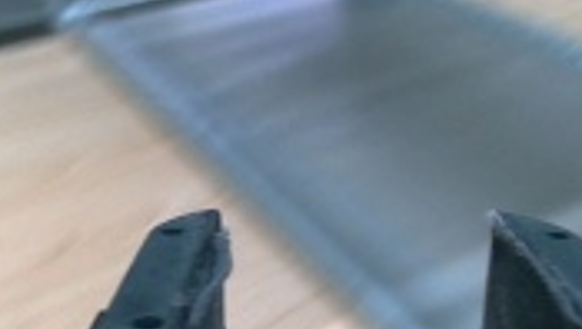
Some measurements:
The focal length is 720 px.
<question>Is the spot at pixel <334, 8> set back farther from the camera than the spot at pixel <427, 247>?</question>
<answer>Yep</answer>
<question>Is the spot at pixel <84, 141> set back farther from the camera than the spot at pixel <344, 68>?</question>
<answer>Nope</answer>
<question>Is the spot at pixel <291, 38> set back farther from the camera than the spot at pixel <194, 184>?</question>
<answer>Yep</answer>
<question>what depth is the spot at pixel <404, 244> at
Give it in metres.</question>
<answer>0.312 m</answer>
